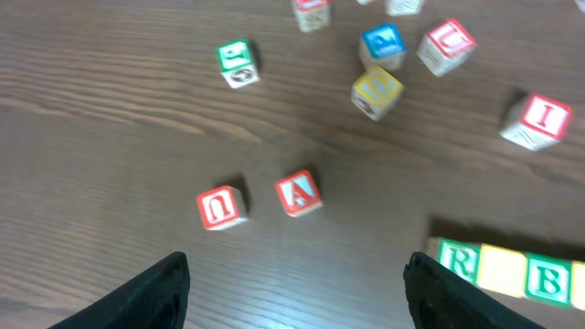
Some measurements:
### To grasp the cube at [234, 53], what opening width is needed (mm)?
33 mm

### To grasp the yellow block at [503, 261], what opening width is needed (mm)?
31 mm

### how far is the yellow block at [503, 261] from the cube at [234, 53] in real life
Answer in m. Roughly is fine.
0.28 m

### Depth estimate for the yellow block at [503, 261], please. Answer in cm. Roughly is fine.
21 cm

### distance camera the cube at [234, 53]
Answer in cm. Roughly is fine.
28 cm

